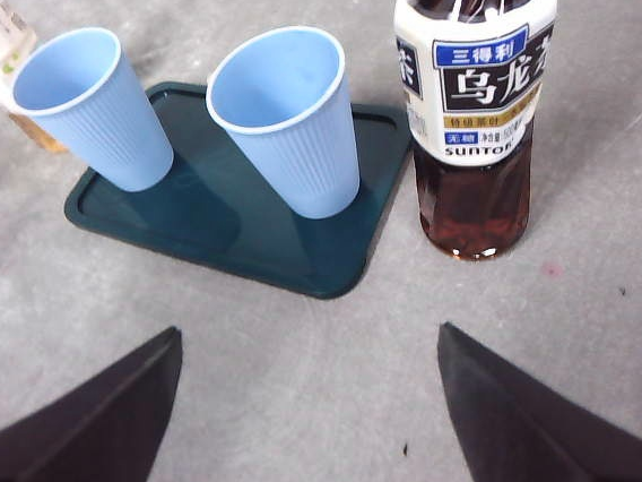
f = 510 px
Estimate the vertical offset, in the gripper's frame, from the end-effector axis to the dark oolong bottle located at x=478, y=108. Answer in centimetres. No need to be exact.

up 4 cm

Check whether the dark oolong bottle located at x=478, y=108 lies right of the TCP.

yep

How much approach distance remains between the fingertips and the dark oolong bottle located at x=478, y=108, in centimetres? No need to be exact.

approx. 10 cm

